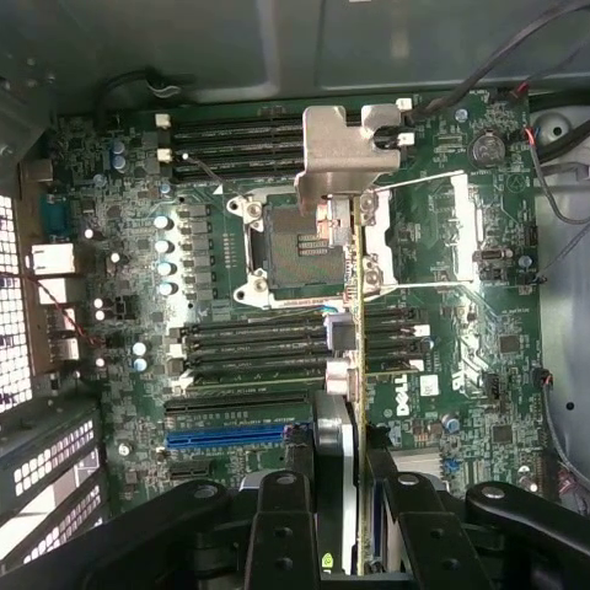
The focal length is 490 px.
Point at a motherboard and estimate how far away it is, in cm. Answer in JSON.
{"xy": [209, 301], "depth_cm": 30.3}
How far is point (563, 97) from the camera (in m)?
0.32
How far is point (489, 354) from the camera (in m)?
0.31
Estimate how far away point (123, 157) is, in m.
0.29
